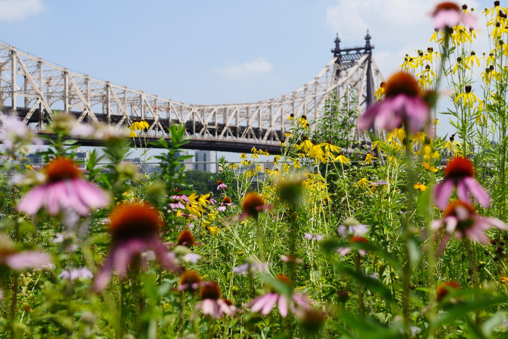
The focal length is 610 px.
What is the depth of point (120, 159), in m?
0.717
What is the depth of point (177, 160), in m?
0.773
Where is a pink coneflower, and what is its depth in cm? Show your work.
Pixel: (63, 191)
Opposite edges: (25, 194), (103, 191)
Apparent size = √((103 - 25)² + (194 - 191)²) = 78 px
Actual size ≈ 7.4 cm
Depth = focal length · actual size / apparent size = 610 · 7.4 / 78 = 57.9 cm
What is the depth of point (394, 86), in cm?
62.0
